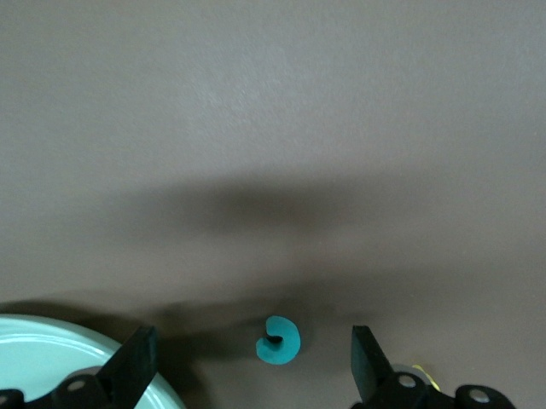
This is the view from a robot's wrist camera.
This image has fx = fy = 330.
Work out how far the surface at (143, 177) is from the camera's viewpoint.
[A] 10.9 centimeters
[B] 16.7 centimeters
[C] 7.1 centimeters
B

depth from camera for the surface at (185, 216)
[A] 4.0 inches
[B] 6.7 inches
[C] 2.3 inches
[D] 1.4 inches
B

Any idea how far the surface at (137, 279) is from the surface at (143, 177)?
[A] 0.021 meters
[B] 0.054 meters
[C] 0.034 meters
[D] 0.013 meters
B

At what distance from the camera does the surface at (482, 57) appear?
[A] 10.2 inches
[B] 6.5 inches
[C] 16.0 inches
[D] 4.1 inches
B

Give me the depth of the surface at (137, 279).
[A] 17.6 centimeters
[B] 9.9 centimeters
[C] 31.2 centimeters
A

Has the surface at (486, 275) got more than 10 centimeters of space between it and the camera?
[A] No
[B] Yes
B

